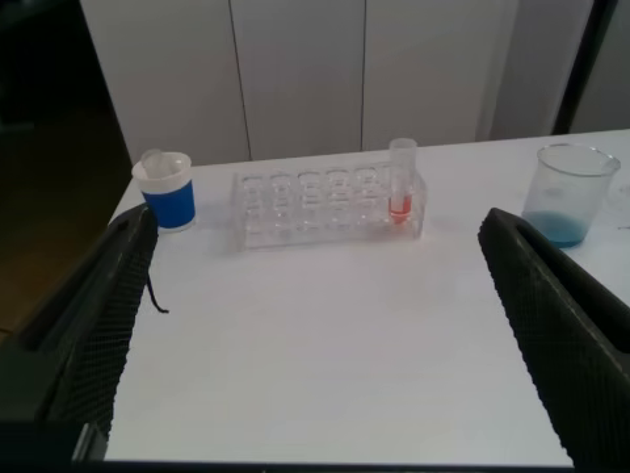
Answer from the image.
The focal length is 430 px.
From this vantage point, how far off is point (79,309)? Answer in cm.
The depth of point (79,309) is 7.8 centimeters.
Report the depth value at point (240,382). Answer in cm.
The range from the camera to point (240,382) is 39.1 centimeters.
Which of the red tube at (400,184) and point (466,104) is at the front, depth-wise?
Between the red tube at (400,184) and point (466,104), the one closer to the camera is the red tube at (400,184).
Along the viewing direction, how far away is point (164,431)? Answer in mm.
From where the picture was taken, point (164,431) is about 355 millimeters away.
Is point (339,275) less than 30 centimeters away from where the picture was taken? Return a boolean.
False
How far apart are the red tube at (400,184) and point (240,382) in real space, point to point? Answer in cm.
From the red tube at (400,184) to point (240,382) it is 29.3 centimeters.
